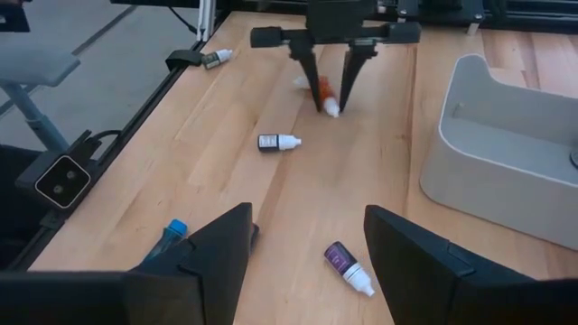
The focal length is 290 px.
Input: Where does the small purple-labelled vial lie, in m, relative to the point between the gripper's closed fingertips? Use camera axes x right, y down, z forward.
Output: (0.037, 0.063, 0.131)
